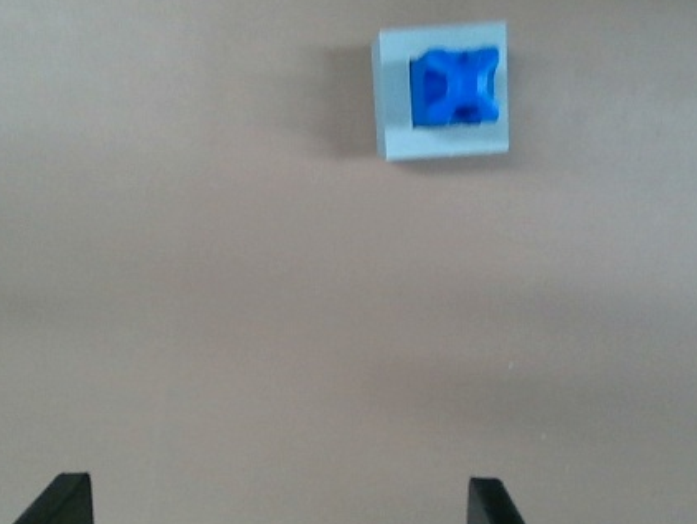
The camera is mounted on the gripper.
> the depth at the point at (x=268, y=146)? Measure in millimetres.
533
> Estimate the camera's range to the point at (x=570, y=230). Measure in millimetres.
561
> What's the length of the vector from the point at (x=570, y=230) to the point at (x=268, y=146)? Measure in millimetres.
272
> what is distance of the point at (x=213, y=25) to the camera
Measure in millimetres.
512
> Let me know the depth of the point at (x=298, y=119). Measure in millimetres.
531
